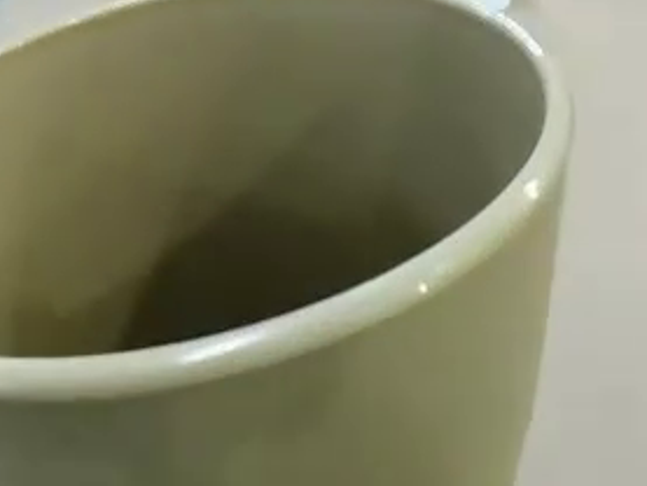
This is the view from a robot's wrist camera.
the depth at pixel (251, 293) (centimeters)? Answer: 14.6
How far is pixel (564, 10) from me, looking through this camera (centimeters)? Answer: 50.3
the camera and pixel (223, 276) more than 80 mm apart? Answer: yes
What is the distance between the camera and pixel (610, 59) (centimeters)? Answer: 43.8
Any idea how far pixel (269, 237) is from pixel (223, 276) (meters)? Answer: 0.011
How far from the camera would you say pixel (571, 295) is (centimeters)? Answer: 29.3
